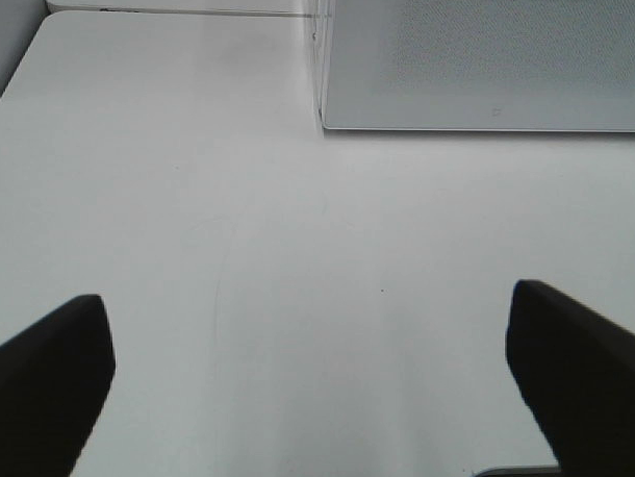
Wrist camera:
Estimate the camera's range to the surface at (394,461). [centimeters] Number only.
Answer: 34.6
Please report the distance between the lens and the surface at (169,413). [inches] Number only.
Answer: 14.0
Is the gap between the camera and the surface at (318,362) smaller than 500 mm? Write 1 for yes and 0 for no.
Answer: 1
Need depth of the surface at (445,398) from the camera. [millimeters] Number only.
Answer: 375
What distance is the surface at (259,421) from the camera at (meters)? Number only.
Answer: 0.357
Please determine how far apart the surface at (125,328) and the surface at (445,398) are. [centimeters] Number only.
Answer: 24.2
